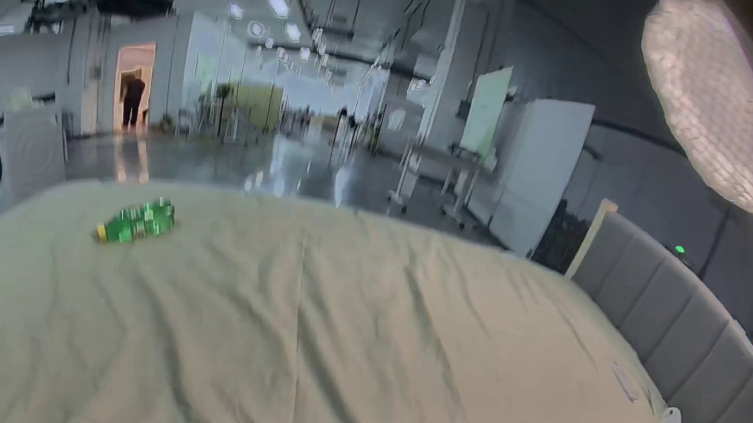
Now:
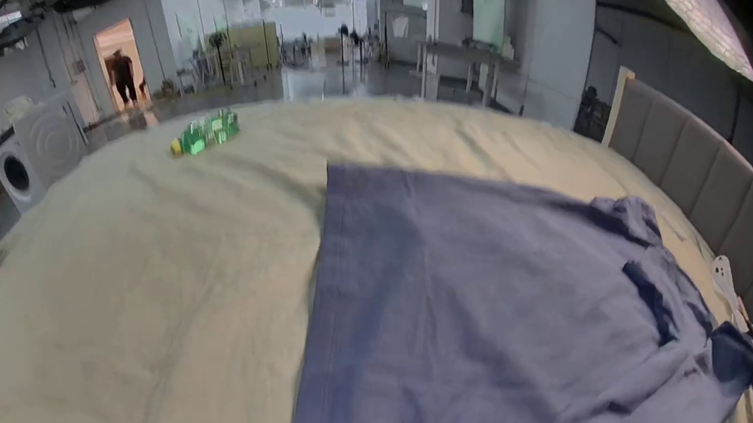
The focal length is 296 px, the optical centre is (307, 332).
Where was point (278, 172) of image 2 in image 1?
[169, 323]
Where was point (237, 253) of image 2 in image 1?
out of view
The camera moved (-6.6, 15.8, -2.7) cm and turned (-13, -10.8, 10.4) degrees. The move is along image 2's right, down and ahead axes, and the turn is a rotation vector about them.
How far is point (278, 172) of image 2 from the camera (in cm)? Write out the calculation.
Match in image 1: (169, 323)
Lens distortion: too large to triangulate
Depth by eye ≈ 37.1 cm
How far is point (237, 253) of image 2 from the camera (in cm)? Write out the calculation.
Match in image 1: out of view, so can't triangulate
Depth by eye ≈ 27.4 cm
